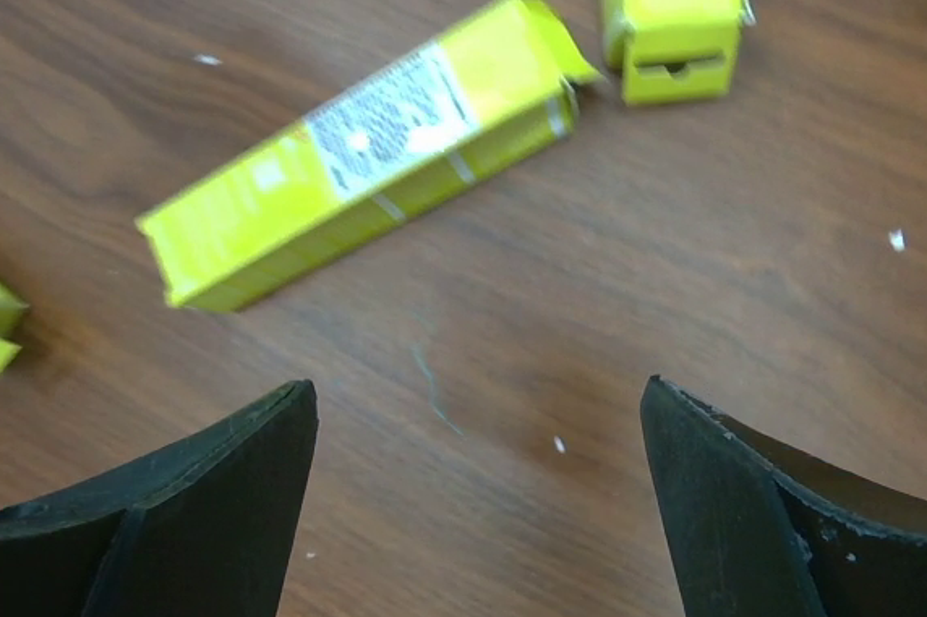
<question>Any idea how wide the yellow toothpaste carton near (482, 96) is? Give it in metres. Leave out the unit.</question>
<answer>0.050</answer>
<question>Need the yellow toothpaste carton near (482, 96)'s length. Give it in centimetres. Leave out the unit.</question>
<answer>16.6</answer>
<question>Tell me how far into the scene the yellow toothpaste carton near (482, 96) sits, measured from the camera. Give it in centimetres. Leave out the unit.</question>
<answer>21.0</answer>
